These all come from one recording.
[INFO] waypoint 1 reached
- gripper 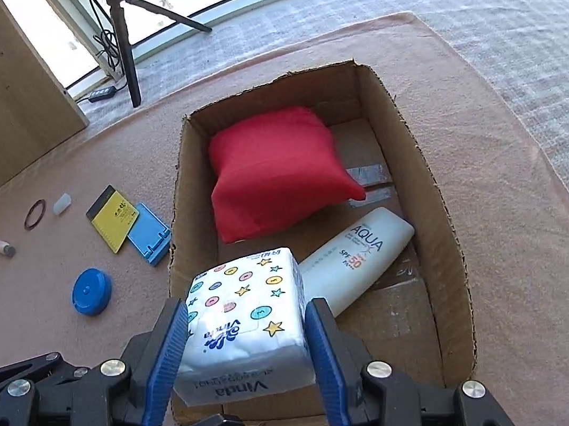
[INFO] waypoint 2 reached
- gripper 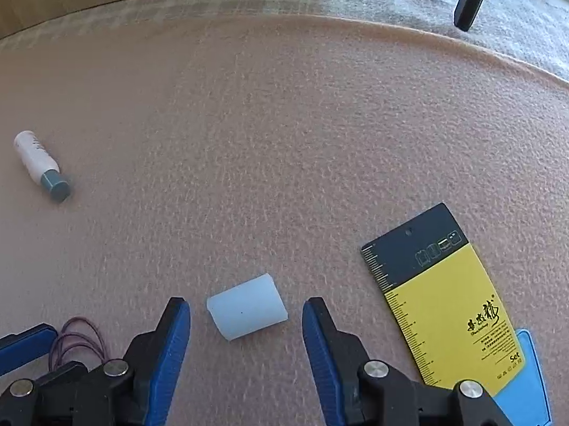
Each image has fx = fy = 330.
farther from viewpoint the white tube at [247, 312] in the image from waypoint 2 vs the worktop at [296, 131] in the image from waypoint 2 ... The worktop.
